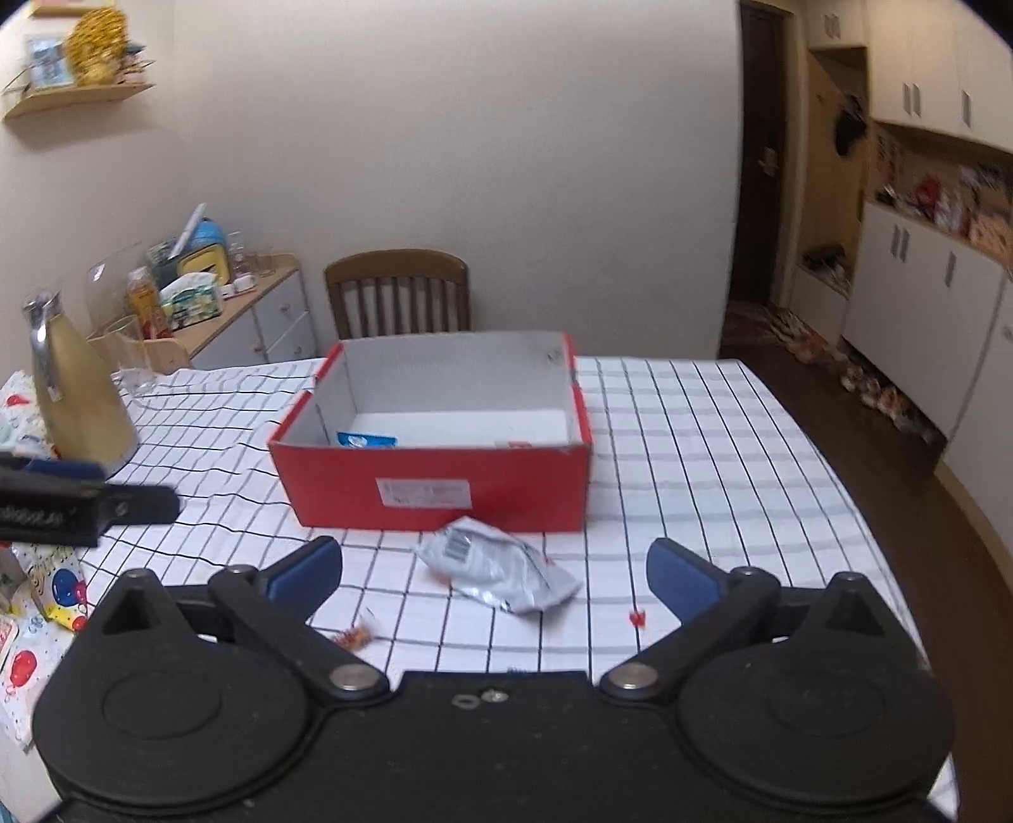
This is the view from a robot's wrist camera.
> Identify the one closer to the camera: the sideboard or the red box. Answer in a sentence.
Of the red box and the sideboard, the one nearer the lens is the red box.
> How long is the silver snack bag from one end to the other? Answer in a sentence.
The longest side of the silver snack bag is approximately 12.4 cm.
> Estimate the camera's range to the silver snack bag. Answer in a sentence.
From the lens, the silver snack bag is about 37.0 cm away.
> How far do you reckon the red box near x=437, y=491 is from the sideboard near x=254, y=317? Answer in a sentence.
The estimated distance from the sideboard to the red box is 88.8 cm.
